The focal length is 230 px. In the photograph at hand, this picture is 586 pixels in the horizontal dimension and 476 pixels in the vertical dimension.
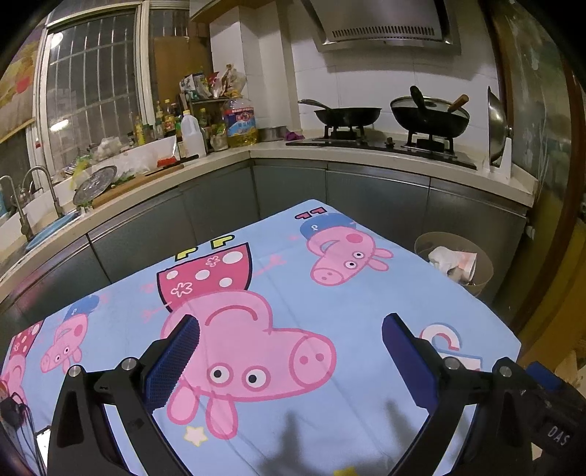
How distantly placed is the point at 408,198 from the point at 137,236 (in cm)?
91.6

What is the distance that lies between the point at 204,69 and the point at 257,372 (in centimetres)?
168.9

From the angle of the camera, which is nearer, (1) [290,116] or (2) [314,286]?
(2) [314,286]

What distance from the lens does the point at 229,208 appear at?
0.96 metres

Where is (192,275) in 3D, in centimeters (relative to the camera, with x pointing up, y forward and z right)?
(-4.7, 39.9, -18.5)

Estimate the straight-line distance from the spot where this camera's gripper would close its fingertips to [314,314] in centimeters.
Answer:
19.0

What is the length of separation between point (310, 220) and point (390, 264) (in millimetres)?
221

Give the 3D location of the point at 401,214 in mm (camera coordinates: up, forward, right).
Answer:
(125, 682, 376)

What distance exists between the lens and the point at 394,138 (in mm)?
974

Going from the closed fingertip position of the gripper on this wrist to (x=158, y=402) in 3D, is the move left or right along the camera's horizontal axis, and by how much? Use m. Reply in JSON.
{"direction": "left", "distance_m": 0.051}

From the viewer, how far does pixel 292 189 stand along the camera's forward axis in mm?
924

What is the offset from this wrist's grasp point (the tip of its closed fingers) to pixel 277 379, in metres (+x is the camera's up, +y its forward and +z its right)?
(-0.116, 0.102, -0.014)

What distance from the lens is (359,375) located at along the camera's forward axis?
228 mm

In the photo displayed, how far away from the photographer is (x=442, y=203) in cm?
57.3

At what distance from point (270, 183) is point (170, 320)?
791mm

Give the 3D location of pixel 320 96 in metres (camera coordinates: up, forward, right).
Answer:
(0.919, 1.100, 0.185)

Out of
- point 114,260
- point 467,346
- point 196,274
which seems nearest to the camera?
point 467,346

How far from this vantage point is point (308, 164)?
81.5cm

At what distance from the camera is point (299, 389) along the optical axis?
0.726 ft

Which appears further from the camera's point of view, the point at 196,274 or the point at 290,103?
the point at 290,103

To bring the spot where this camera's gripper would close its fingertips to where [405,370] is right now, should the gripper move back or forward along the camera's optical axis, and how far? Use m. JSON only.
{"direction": "back", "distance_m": 0.051}

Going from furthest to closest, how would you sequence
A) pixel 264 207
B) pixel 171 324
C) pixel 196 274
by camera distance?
1. pixel 264 207
2. pixel 196 274
3. pixel 171 324

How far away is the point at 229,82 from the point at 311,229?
1.21m

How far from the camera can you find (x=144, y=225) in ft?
2.15

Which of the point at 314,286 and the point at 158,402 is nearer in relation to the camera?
the point at 158,402

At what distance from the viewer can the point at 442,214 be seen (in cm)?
58.9

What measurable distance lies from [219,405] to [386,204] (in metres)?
0.73
